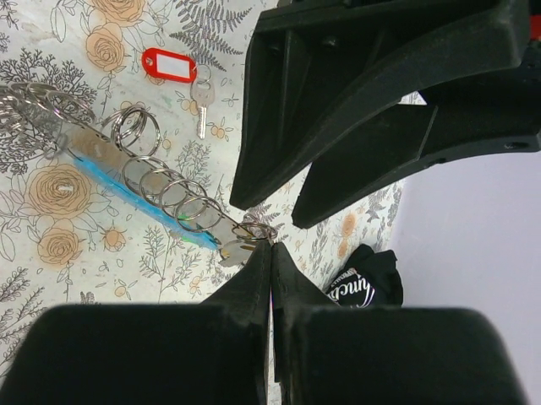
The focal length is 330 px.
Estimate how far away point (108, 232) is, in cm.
26.2
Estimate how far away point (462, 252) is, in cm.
60.6
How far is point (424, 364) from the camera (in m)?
0.030
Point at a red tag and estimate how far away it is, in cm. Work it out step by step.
Position in the image: (162, 63)
Opposite edges: (142, 59), (196, 72)
Span in pixels = sqrt((196 - 142)^2 + (72 - 59)^2) = 56 px
Actual span: about 4.5 cm
Depth = focal length * actual span / span in pixels = 330 * 4.5 / 56 = 26.5 cm
